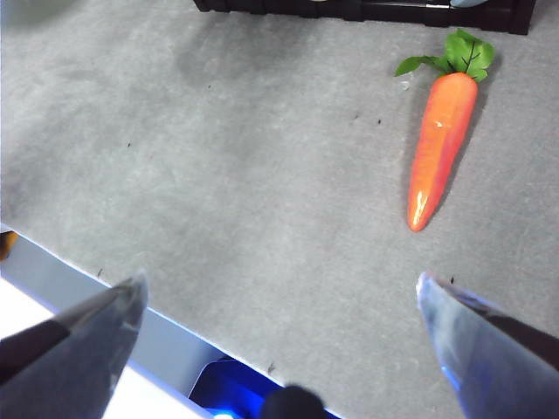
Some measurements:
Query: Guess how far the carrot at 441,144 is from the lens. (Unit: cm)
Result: Somewhere near 32.7 cm.
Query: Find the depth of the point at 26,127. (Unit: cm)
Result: The depth is 56.1 cm.
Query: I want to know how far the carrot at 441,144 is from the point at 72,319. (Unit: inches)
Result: Best guess: 12.0 in.
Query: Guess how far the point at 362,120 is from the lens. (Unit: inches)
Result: It's roughly 15.4 in from the lens.
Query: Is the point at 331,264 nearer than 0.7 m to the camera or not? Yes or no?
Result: Yes.
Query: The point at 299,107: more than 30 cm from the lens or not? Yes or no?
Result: Yes.
